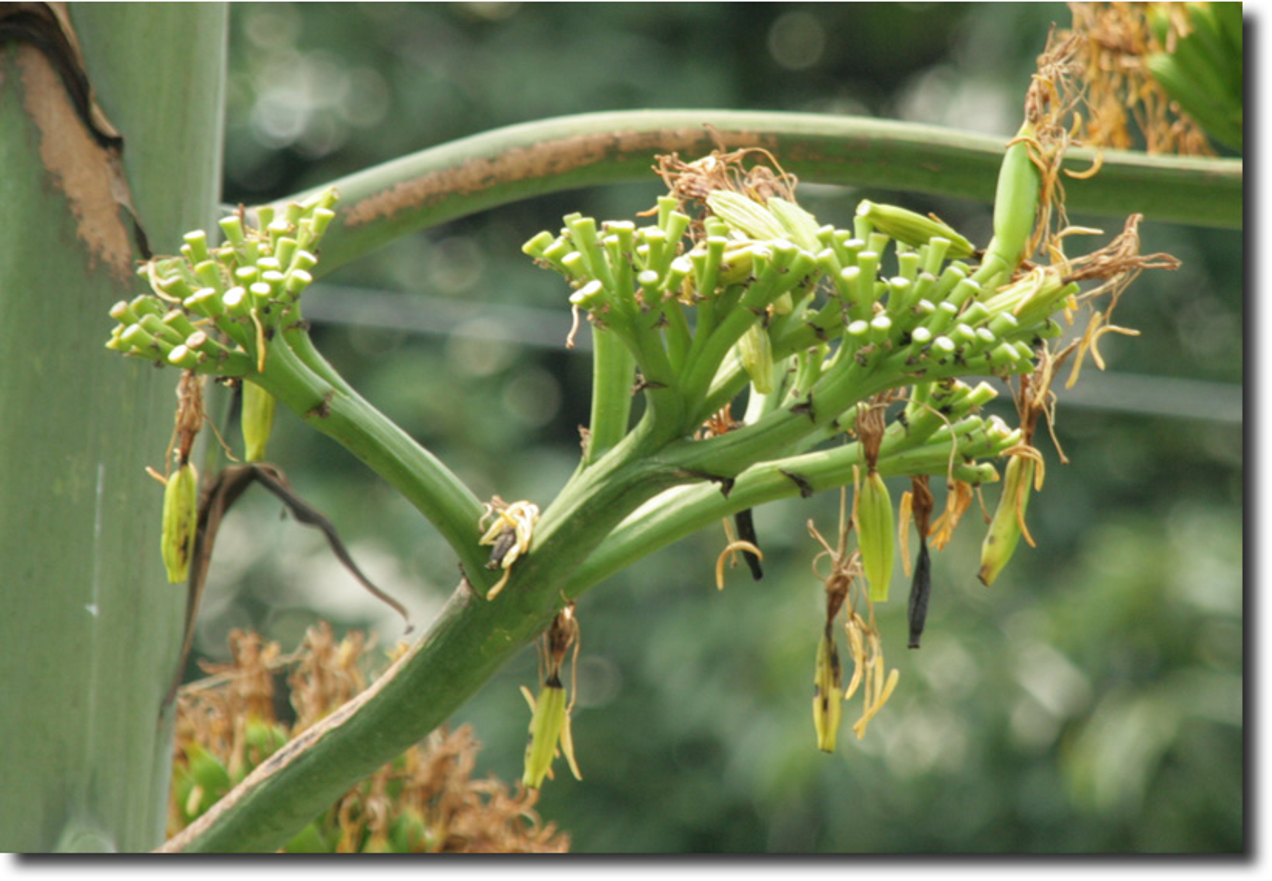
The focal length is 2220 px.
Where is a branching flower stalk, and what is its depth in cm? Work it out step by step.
Pixel: (690, 353)
Edges: (177, 842), (1164, 260)
Size in pixels = sqrt((1164 - 177)**2 + (842 - 260)**2) = 1146 px
Physical size ~ 28.7 cm
Distance = focal length * physical size / size in pixels = 2220 * 28.7 / 1146 = 55.6 cm
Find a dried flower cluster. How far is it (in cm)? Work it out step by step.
Pixel: (370, 807)
Edges: (180, 692), (566, 847)
Size in pixels = sqrt((566 - 180)**2 + (847 - 692)**2) = 416 px
Physical size ~ 15.5 cm
Distance = focal length * physical size / size in pixels = 2220 * 15.5 / 416 = 82.7 cm
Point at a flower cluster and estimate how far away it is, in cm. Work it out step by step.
Pixel: (225, 292)
Edges: (128, 355), (334, 215)
Size in pixels = sqrt((334 - 128)**2 + (355 - 215)**2) = 249 px
Physical size ~ 6.0 cm
Distance = focal length * physical size / size in pixels = 2220 * 6.0 / 249 = 53.5 cm
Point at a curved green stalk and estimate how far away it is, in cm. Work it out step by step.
Pixel: (781, 134)
Edges: (277, 204), (1240, 165)
Size in pixels = sqrt((1240 - 277)**2 + (204 - 165)**2) = 964 px
Physical size ~ 30.7 cm
Distance = focal length * physical size / size in pixels = 2220 * 30.7 / 964 = 70.7 cm
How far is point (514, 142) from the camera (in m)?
0.70
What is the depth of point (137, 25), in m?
0.67
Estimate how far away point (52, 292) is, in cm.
64.7
